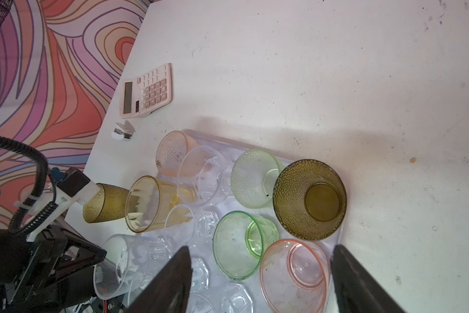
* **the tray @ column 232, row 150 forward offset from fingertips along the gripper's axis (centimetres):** 27.8
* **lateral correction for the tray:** left
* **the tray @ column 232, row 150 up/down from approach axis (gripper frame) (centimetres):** down by 10.4
